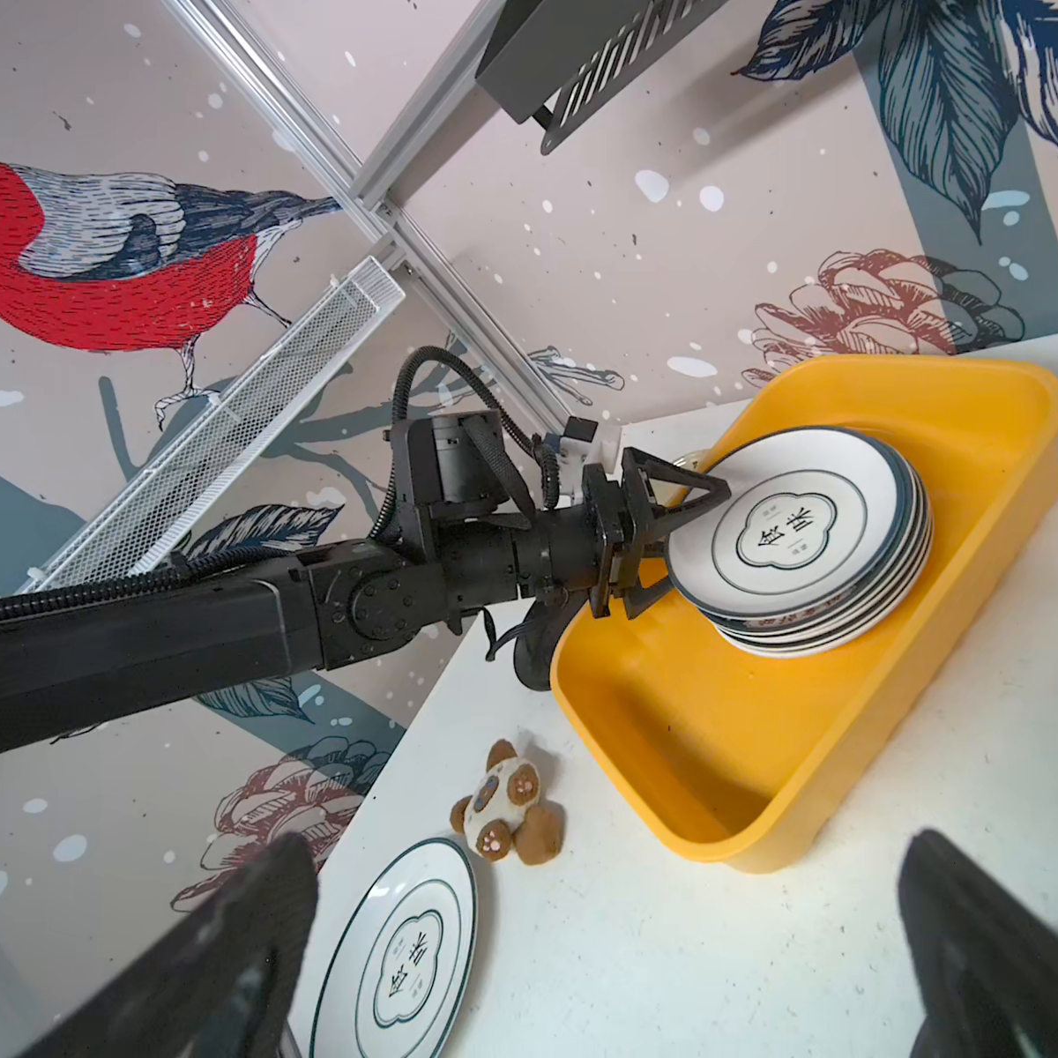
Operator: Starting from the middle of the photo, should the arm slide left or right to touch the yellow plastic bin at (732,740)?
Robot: right
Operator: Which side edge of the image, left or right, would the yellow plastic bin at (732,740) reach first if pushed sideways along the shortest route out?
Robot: right
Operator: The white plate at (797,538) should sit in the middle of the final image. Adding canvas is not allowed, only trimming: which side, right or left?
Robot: left
